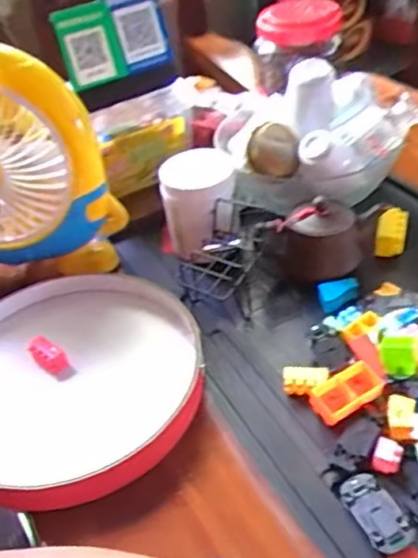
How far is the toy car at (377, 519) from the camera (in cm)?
46.1
